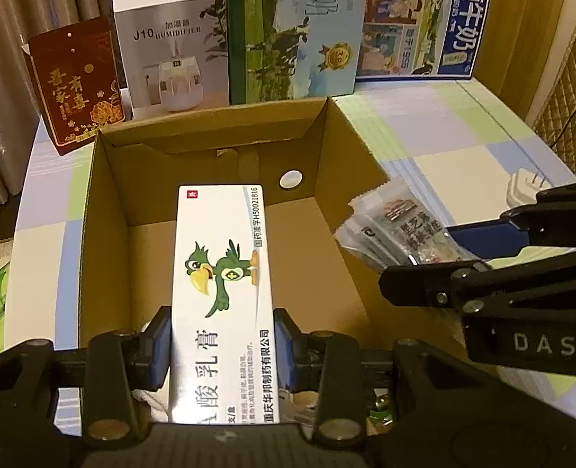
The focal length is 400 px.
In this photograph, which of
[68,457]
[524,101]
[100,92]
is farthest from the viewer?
[524,101]

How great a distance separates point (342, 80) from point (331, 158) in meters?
0.260

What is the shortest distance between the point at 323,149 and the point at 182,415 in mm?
300

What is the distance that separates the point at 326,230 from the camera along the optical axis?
0.405 metres

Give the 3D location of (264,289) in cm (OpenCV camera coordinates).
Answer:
(-0.9, 2.1, 14.6)

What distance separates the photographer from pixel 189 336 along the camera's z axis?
0.132 meters

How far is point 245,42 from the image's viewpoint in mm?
453

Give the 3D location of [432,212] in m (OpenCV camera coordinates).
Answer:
(0.170, -0.024, 0.439)

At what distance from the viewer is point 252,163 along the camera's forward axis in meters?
0.367

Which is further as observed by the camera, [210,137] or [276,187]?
[276,187]

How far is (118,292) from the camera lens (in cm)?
28.7

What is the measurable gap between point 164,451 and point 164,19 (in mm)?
452

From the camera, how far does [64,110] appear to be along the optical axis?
416mm

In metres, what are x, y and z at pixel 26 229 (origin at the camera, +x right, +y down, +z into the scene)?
(-0.291, -0.003, 0.374)

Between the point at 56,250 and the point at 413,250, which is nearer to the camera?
the point at 413,250

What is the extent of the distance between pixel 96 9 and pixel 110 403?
1379 mm

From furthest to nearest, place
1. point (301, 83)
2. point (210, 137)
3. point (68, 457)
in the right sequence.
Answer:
1. point (301, 83)
2. point (210, 137)
3. point (68, 457)

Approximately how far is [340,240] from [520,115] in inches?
44.26

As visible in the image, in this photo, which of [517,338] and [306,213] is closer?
[517,338]

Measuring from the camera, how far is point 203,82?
1.558ft

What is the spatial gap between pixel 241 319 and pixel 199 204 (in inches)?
2.12

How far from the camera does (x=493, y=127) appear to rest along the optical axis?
1.879ft

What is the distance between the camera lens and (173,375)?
12.5 centimetres
